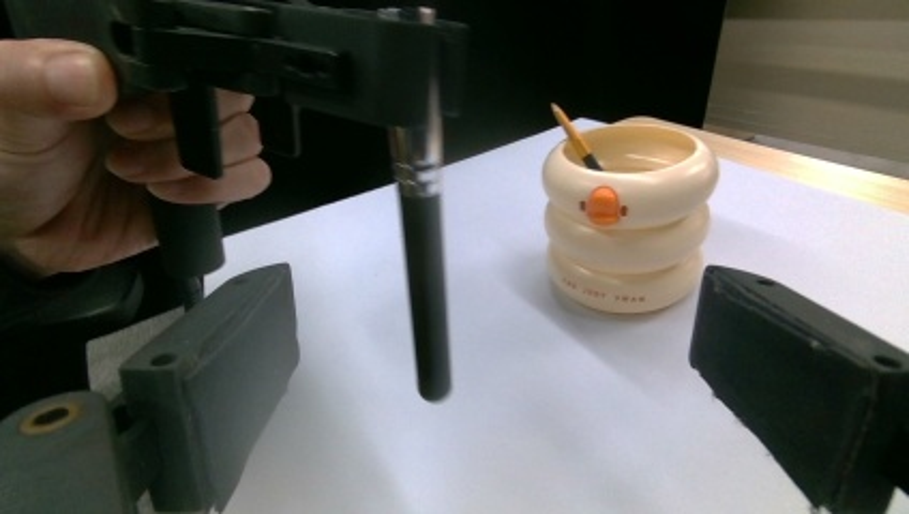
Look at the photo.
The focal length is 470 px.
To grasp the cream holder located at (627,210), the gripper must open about 97 millimeters.
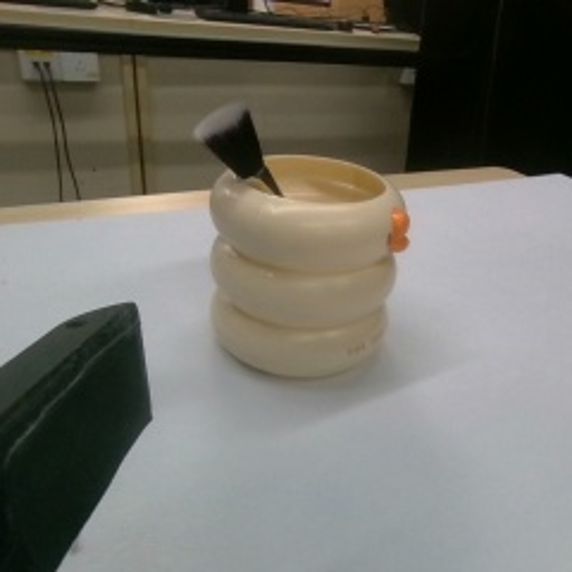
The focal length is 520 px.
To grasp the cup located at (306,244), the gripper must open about 94 millimeters.
